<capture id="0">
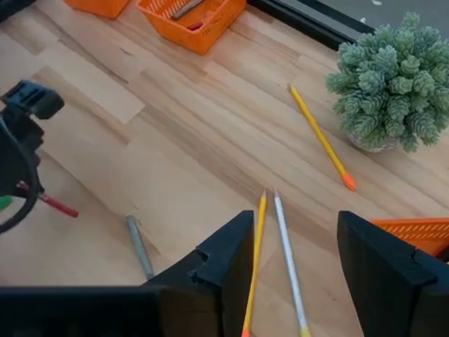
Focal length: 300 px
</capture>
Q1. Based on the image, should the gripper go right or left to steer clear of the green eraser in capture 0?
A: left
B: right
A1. B

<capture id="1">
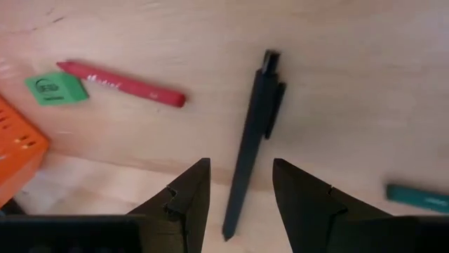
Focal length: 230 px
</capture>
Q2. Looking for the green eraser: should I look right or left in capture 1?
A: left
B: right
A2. A

